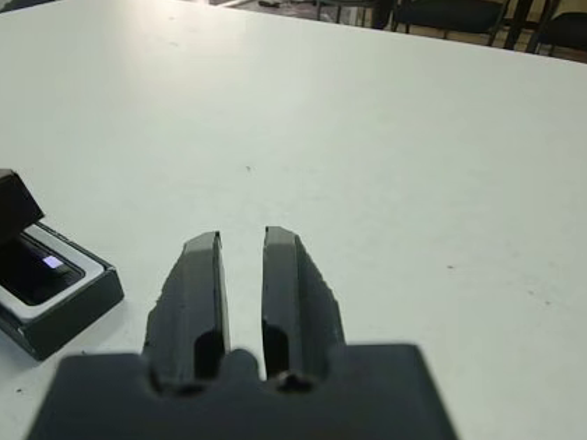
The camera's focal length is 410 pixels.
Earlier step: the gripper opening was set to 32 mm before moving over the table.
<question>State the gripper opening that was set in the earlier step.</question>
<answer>32 mm</answer>
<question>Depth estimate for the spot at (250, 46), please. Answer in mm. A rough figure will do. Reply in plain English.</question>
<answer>That's 554mm.</answer>
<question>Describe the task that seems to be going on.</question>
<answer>A gripper is held over a white table near a small dark box-like object, perhaps to handle it, though the exact task isn't clear.</answer>
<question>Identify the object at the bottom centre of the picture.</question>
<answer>It is a dark gripper with two fingers pointing forward.</answer>
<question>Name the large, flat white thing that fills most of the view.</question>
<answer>A white tabletop</answer>
